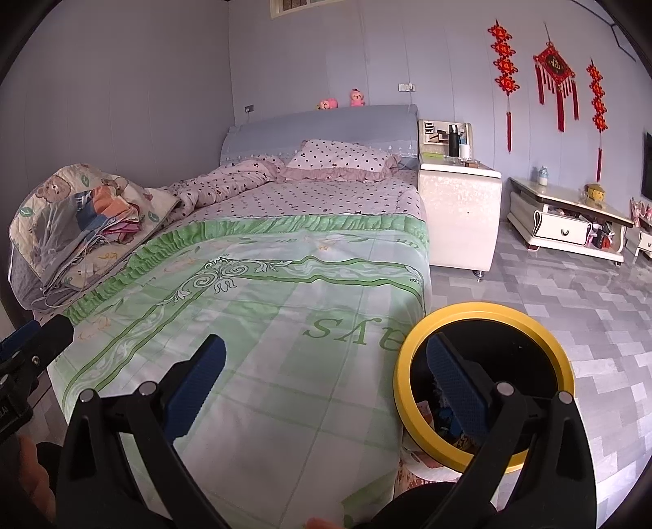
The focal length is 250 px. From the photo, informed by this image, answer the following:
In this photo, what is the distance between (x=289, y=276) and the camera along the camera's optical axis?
0.565m

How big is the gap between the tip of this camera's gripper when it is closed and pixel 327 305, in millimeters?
321

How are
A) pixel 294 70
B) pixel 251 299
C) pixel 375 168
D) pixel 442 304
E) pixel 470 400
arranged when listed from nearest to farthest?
pixel 470 400
pixel 251 299
pixel 442 304
pixel 375 168
pixel 294 70

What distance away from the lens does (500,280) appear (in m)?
1.215

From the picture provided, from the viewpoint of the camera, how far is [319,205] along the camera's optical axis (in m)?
1.118

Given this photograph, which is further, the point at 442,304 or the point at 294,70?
the point at 294,70

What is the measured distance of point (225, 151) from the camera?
2.375m

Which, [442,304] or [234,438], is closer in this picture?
[234,438]

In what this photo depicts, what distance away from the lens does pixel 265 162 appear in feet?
5.866

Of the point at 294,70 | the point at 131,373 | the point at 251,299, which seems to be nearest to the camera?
the point at 131,373

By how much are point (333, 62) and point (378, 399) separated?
8.802 ft

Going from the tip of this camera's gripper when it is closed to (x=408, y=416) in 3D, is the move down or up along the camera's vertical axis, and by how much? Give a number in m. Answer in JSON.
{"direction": "down", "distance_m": 0.127}

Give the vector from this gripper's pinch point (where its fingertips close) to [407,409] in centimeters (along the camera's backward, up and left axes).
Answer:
(-10.0, -12.2, -8.6)

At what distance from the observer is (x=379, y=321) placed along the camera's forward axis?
15.49 inches

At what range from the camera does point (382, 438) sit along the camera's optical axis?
0.231 metres

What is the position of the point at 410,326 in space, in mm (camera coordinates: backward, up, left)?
(-388, -103, -136)

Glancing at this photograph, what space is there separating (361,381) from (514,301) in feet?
3.943

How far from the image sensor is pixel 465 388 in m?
0.071

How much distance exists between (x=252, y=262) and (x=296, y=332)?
32.5 centimetres

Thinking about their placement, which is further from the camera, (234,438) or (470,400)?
(234,438)

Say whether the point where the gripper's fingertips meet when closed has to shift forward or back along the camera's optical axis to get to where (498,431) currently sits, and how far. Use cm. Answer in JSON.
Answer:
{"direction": "back", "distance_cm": 8.5}

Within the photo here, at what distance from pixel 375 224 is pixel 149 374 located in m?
0.710

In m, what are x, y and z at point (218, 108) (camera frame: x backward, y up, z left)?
(-2.219, 1.745, 1.218)

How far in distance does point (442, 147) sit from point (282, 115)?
165.8cm

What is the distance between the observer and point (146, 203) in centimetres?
104.1

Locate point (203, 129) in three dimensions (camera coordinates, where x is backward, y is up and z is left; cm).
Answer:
(-210.0, 140.8, 128.8)

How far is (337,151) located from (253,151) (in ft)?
3.224
